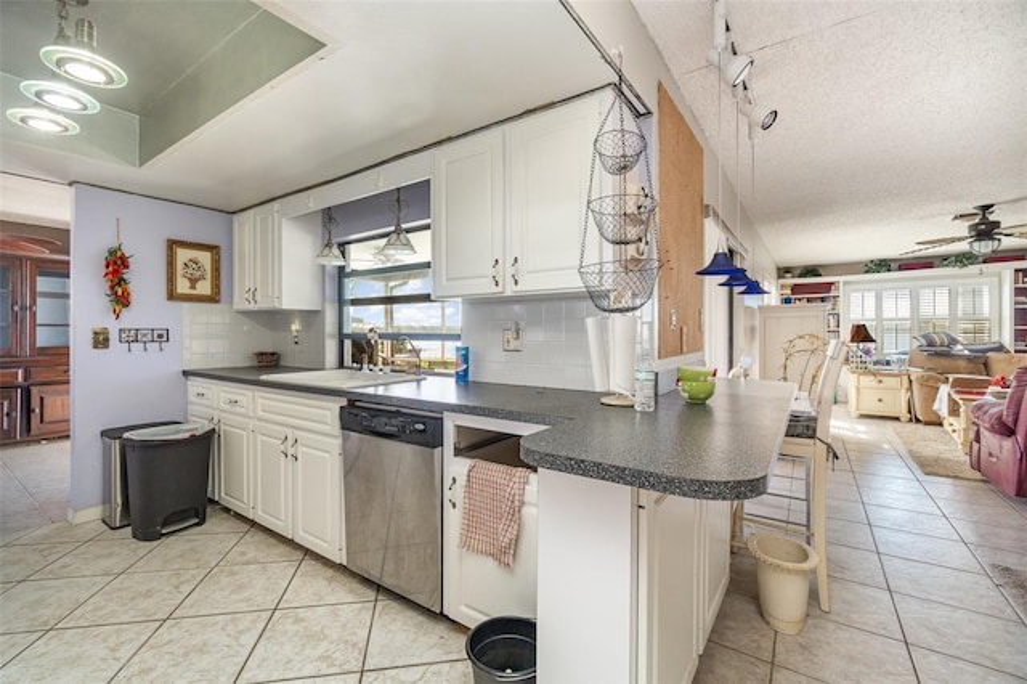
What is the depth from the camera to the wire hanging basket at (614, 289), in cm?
180.5
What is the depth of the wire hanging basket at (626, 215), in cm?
176.3
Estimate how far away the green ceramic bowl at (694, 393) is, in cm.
172.4
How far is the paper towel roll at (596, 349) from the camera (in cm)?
177.7
